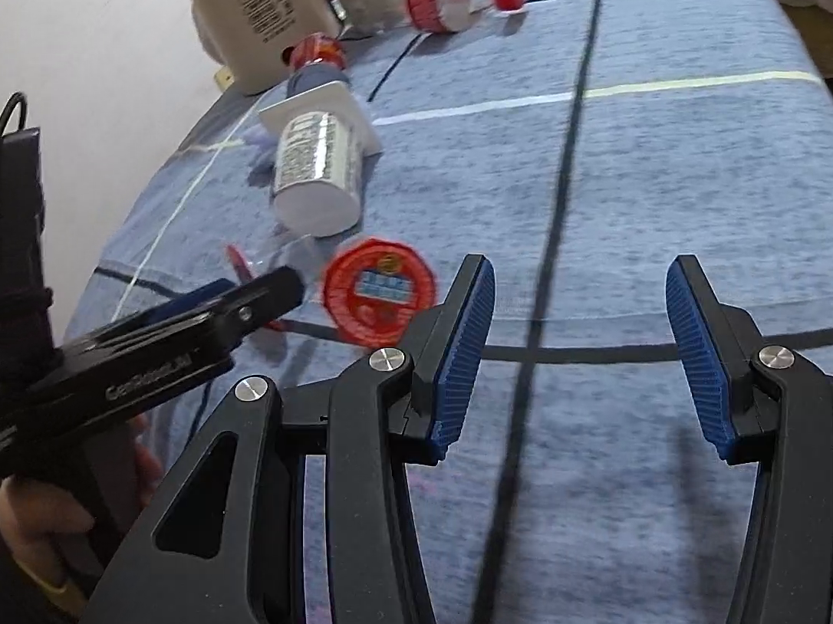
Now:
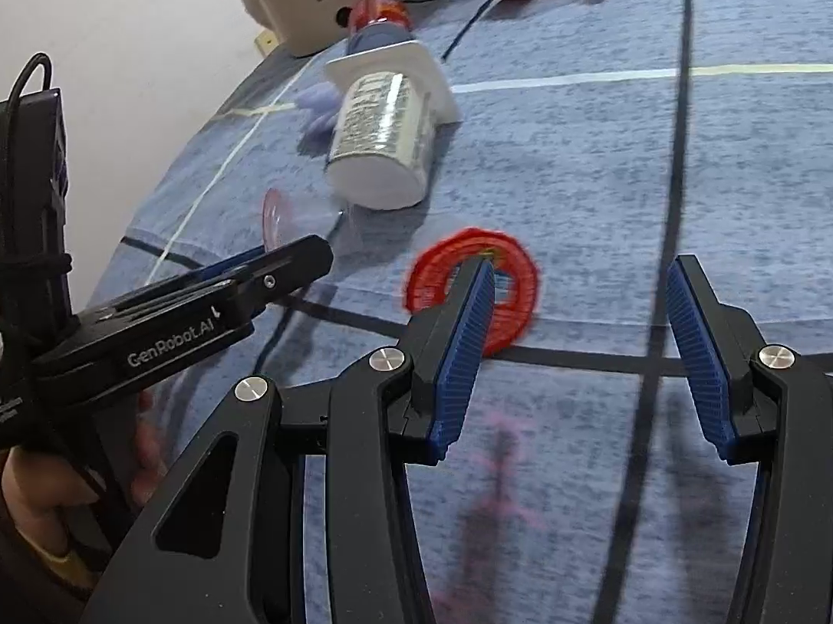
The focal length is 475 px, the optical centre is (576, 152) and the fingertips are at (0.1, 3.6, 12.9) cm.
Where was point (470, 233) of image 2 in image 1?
[370, 244]
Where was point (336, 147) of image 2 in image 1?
[279, 180]
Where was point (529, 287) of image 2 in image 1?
[427, 289]
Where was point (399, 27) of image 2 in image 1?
[332, 67]
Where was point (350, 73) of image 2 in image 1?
[283, 116]
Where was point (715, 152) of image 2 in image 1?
[598, 166]
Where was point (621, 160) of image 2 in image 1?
[516, 178]
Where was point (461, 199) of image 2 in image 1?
[381, 219]
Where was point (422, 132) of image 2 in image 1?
[351, 160]
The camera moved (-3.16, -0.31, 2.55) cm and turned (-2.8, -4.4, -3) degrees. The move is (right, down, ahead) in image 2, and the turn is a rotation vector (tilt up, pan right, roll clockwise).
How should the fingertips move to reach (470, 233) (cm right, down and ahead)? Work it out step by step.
Match in image 1: (370, 244)
Lens distortion: too large to triangulate
Depth: about 14.1 cm
Right of the camera = (x - centre x) * depth / focal length = (470 - 576) * 14.1 / 475 = -3.1 cm
Down from the camera = (y - centre y) * depth / focal length = (233 - 152) * 14.1 / 475 = 2.4 cm
Offset = (right, down, depth) - fingertips = (-3.1, 2.4, 14.1) - (0.1, 3.6, 12.9) = (-3.2, -1.2, 1.2) cm
Would closing now pinch that exact spot? maybe
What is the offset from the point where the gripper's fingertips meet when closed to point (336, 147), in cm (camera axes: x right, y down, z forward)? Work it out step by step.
Match in image 1: (279, 180)
Lens distortion: too large to triangulate
Depth: about 18.7 cm
Right of the camera: about -10.4 cm
Down from the camera: about -0.2 cm
Offset = (right, down, depth) - fingertips = (-10.4, -0.2, 18.7) - (0.1, 3.6, 12.9) = (-10.5, -3.8, 5.8) cm
Would closing now pinch that exact spot? no
